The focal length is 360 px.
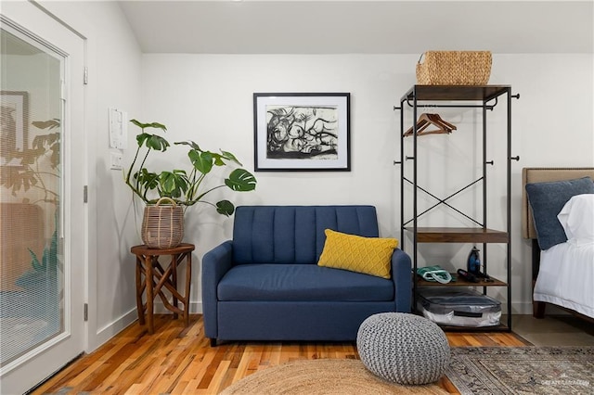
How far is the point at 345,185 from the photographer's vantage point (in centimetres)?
323

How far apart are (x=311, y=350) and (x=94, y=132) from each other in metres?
2.04

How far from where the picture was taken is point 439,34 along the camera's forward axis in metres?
3.03

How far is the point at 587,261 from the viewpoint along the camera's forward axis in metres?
2.42

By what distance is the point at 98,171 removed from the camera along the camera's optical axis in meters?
2.51

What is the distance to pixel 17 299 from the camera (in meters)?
1.83

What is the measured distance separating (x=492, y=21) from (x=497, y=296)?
2.30 meters

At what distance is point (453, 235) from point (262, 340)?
157 cm

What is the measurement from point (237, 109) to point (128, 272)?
164cm

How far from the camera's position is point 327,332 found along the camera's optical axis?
2.40 metres

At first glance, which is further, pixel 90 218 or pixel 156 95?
pixel 156 95

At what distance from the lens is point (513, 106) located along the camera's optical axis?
3.19 m

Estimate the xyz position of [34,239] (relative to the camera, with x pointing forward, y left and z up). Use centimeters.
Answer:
(196, 141, -23)

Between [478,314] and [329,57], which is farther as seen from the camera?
[329,57]

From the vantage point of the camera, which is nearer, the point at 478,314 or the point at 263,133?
the point at 478,314

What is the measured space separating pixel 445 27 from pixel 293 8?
1.24 m

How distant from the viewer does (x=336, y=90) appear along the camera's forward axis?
323 cm

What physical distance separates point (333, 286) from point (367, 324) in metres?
0.41

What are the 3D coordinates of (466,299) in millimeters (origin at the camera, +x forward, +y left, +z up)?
(2729, -1267, -767)

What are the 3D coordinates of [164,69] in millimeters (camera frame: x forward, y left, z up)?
(3240, 1175, 1142)

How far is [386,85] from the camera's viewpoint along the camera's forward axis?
322cm
